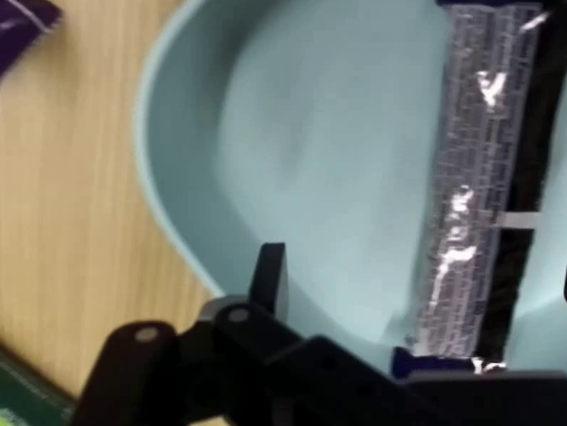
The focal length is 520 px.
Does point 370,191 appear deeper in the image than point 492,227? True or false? True.
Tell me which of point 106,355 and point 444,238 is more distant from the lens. Point 444,238.
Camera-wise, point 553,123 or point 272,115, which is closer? Point 553,123.
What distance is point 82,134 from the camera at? 20.8 centimeters.
